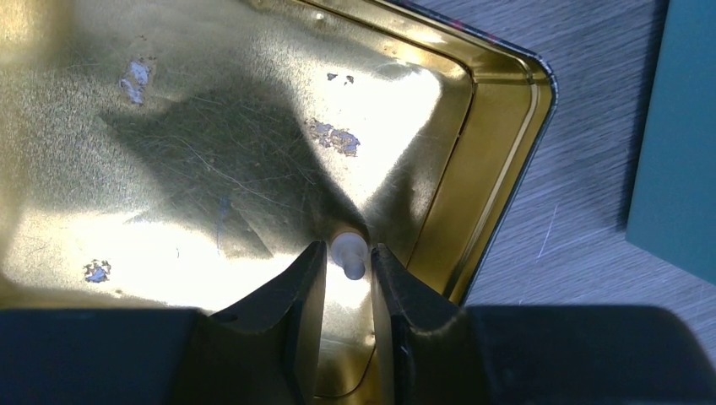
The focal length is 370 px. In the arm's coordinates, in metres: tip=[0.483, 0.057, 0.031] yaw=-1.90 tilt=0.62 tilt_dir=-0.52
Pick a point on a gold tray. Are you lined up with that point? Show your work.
Gold tray: pixel (227, 128)
Going straight down, the gripper lands at: (345, 248)
Gap right in the picture ≈ -0.044 m
Gap up in the picture ≈ 0.049 m
Picture right, in the arm's axes = (cos(yaw), sin(yaw)) = (cos(-1.90), sin(-1.90)) = (-0.323, -0.946)
Picture up, in the arm's axes = (-sin(yaw), cos(yaw)) = (0.946, -0.323)
Move = gap right * picture right + gap up * picture up = -0.044 * (-0.323, -0.946) + 0.049 * (0.946, -0.323) = (0.061, 0.026) m
Goal = tip + move = (0.483, 0.057) + (0.061, 0.026) = (0.544, 0.083) m
Length of the move = sqrt(0.061^2 + 0.026^2) = 0.066 m
Lined up (within 0.02 m)? 0.066 >= 0.02, so no
